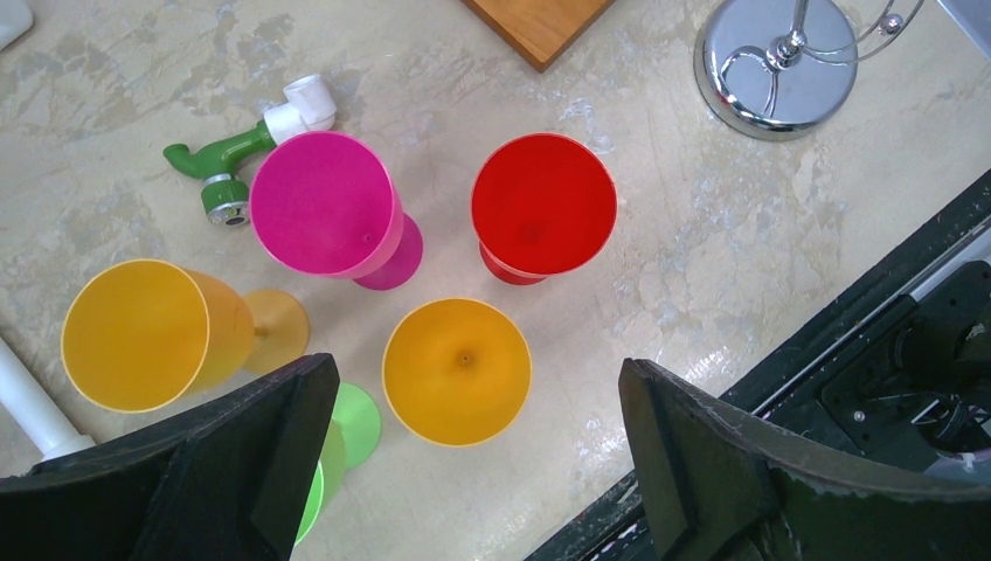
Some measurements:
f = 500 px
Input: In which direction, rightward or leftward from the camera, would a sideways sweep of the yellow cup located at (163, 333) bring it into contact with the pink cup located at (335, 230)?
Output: rightward
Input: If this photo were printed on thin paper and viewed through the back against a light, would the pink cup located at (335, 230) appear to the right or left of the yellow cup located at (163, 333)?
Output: left
